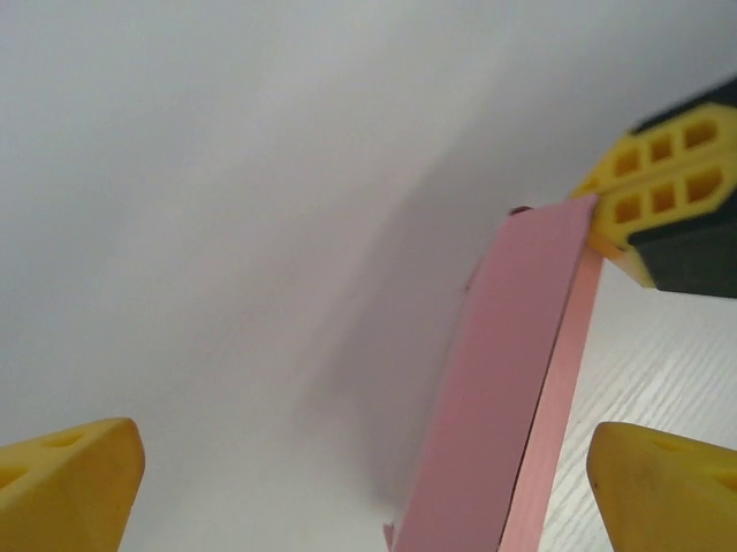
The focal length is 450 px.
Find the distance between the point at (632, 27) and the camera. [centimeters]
32.6 cm or so.
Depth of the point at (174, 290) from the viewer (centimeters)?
Roughly 29.9 cm.
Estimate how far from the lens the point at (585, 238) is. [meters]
Maybe 0.163 m.
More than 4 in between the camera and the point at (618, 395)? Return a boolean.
True
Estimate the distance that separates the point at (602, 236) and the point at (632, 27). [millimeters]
roughly 261 mm
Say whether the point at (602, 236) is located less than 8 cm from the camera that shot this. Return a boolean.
False
